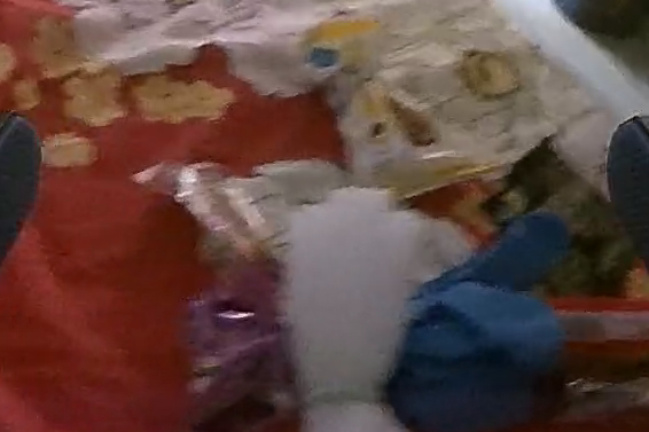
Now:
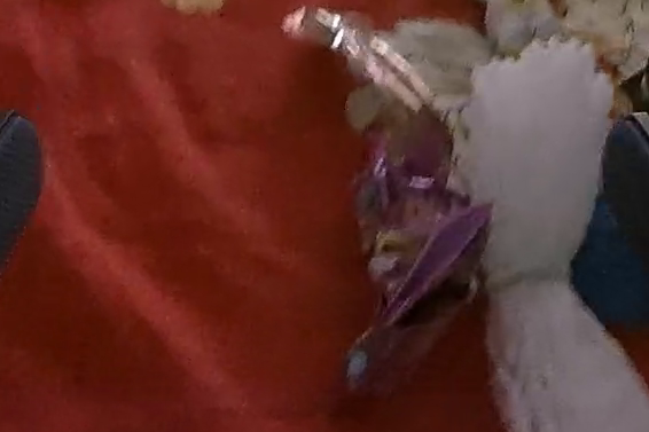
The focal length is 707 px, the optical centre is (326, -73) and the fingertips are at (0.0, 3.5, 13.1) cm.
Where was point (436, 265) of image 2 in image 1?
[228, 391]
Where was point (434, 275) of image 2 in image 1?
[225, 399]
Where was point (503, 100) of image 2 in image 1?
[312, 246]
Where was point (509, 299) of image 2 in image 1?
[316, 417]
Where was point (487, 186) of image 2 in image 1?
[298, 319]
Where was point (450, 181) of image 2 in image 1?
[275, 312]
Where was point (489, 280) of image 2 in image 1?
[301, 398]
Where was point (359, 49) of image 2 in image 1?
[203, 199]
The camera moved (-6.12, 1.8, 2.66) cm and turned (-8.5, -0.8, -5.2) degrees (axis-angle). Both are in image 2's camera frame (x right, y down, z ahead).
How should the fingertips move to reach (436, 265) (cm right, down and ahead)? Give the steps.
In image 1: (228, 391)
Lens distortion: too large to triangulate
Depth by eye ≈ 15.7 cm
Right of the camera ≈ 2.7 cm
Down from the camera ≈ 8.3 cm
From the fingertips = (right, down, depth) − fingertips = (2.7, 8.3, 15.7) − (0.0, 3.5, 13.1) = (2.7, 4.8, 2.6) cm
Between the fingers? no
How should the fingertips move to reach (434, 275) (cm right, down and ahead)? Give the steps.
In image 1: (225, 399)
Lens distortion: too large to triangulate
Depth by eye ≈ 15.5 cm
Right of the camera ≈ 2.6 cm
Down from the camera ≈ 8.4 cm
From the fingertips = (right, down, depth) − fingertips = (2.6, 8.4, 15.5) − (0.0, 3.5, 13.1) = (2.6, 4.9, 2.4) cm
Between the fingers? no
